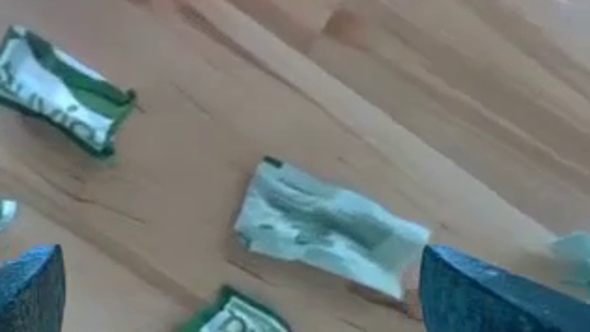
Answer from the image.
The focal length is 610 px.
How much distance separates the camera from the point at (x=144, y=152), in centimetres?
20.0 centimetres, roughly.
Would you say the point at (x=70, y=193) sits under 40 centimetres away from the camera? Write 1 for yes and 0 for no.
1
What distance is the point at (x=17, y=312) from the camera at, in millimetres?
I'd estimate 79 millimetres.
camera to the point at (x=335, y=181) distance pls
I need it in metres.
The depth is 0.213 metres.
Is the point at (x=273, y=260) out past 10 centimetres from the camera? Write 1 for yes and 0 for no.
1
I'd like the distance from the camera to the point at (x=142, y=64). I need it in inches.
About 7.8 inches from the camera.
